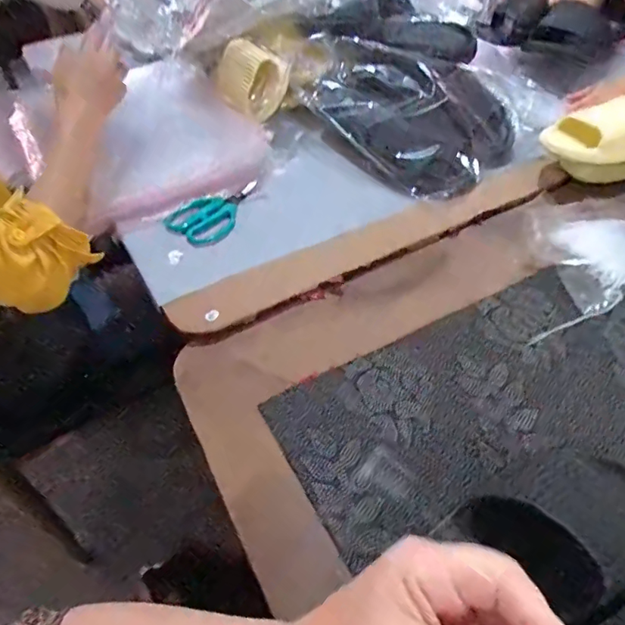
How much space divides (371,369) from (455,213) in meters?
0.297

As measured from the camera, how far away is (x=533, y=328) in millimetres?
530

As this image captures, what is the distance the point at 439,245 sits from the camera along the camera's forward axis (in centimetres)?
62.5

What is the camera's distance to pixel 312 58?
2.401 ft

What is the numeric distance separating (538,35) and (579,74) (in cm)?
11.1

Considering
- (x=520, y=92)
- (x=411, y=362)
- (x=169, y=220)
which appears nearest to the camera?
(x=411, y=362)

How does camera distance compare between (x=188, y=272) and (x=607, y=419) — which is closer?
(x=607, y=419)

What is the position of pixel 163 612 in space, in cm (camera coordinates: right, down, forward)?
(-9.1, 18.2, 30.7)

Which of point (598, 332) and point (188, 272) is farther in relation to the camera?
point (188, 272)

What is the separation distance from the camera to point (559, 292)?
22.06 inches

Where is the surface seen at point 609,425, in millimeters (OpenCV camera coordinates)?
(267, 102, 455)

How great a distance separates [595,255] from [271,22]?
0.553 meters

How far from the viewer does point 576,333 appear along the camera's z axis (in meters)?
0.522

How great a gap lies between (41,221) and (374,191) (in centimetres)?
47.1

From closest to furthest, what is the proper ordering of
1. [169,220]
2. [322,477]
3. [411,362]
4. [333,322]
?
[322,477], [411,362], [333,322], [169,220]

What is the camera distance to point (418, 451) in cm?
44.9

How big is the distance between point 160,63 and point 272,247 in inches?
18.46

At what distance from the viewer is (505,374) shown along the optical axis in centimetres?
49.4

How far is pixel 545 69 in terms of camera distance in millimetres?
916

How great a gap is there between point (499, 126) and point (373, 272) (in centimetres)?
32.4

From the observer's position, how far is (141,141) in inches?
31.46

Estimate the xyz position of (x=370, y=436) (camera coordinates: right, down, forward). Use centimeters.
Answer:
(5.2, 11.2, 45.7)

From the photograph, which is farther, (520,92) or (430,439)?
(520,92)
